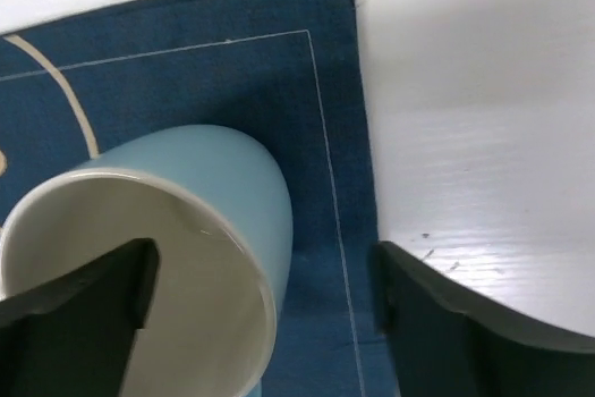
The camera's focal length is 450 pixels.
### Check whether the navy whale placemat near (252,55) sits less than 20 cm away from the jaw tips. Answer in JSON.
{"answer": true}

